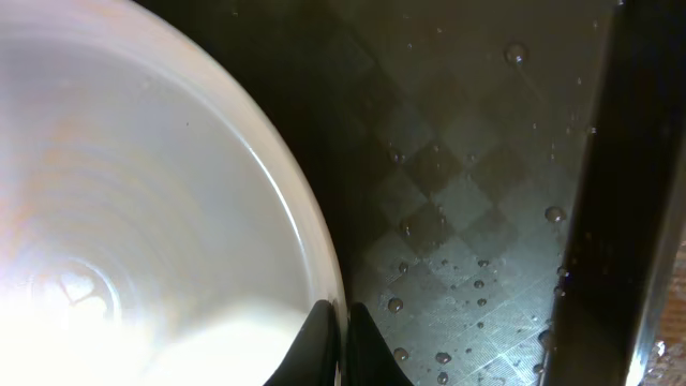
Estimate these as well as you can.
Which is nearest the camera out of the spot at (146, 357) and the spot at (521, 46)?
The spot at (521, 46).
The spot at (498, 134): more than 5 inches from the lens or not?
No.
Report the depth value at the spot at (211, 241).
4.2 inches.
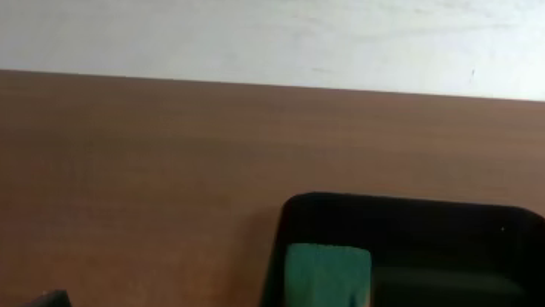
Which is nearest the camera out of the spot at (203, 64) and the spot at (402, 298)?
The spot at (402, 298).
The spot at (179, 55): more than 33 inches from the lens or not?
No.
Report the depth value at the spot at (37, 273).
14.0 inches.
